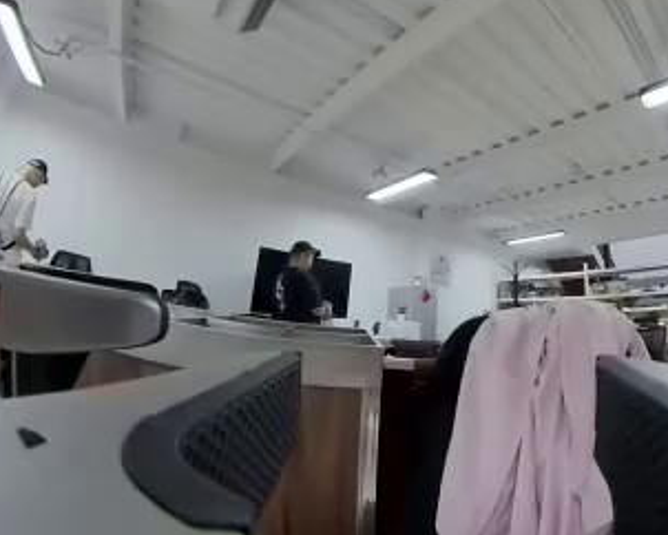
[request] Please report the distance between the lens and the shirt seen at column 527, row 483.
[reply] 40 cm
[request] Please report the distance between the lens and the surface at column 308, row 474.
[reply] 62 cm
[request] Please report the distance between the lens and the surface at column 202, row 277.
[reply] 402 cm
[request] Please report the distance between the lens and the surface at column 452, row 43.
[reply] 180 cm
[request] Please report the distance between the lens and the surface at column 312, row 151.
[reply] 394 cm
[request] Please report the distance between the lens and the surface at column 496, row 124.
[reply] 266 cm
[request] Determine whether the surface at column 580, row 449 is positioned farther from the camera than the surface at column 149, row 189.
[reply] No
